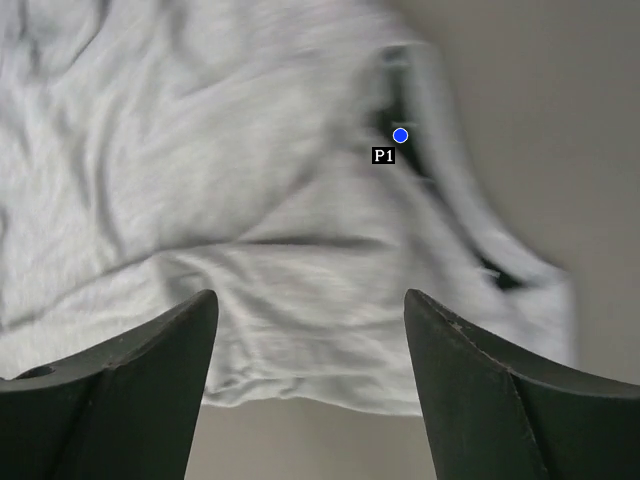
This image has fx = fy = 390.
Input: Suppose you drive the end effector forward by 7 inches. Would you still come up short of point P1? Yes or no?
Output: No.
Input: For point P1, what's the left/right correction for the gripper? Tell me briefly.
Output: Something like 1.8 inches right.
